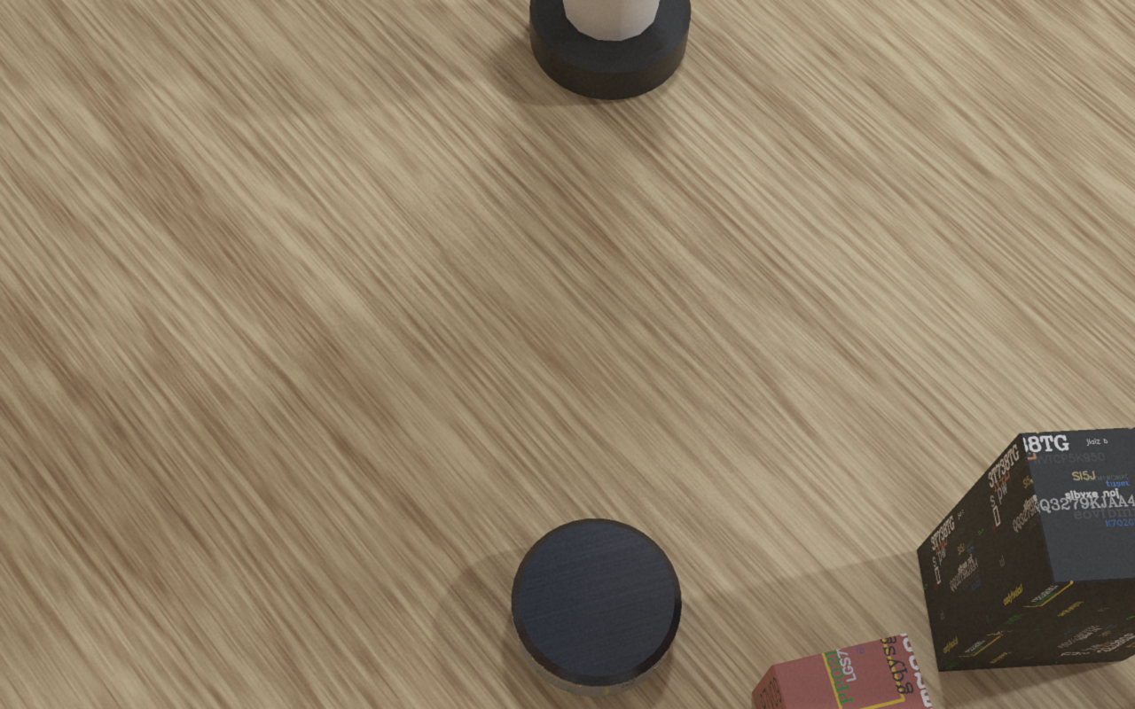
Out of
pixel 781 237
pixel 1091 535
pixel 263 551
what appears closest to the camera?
pixel 1091 535

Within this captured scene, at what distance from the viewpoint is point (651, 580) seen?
0.656 metres

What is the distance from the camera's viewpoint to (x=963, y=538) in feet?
2.052

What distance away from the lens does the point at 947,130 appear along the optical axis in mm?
816

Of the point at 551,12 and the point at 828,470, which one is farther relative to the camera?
the point at 551,12

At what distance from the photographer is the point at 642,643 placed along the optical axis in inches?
25.30

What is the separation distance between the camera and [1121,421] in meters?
0.735

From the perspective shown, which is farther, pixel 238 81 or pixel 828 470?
pixel 238 81

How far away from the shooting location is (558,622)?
2.121ft

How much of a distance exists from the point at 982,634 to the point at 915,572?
0.305 feet

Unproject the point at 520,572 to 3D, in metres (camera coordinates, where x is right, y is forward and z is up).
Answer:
(-0.023, 0.659, -0.109)

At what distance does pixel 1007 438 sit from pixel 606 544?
0.238m

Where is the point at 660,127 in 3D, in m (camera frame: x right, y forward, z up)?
(0.057, 0.814, 0.140)

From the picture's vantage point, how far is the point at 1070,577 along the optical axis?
0.523 meters

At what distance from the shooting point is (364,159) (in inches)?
31.50

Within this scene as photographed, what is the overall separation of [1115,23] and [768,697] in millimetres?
510

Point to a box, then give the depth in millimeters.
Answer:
(1038, 557), 535 millimeters

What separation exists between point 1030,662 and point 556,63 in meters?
0.434
